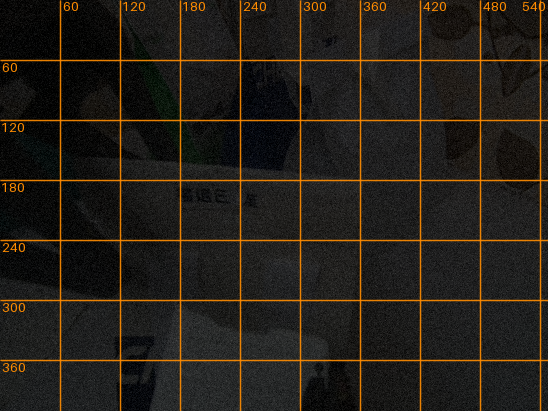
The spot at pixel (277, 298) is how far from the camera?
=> 183 millimetres
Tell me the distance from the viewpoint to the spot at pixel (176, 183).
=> 165 millimetres
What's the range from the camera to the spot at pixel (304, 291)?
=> 176 millimetres
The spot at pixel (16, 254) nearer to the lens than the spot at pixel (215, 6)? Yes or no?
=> Yes
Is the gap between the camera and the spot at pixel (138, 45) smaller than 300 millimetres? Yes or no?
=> No
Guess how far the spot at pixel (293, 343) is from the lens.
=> 117 millimetres
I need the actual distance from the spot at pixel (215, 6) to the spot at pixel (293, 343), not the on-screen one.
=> 616 millimetres
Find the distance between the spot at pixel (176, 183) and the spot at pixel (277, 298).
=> 72 millimetres
